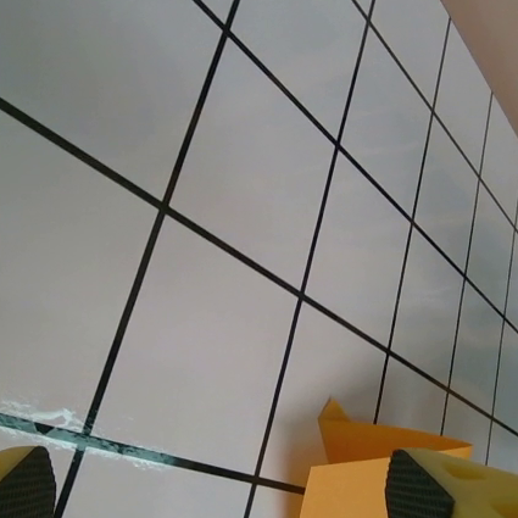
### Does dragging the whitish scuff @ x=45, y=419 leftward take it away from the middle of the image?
yes

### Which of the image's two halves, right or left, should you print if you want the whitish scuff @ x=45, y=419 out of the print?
right

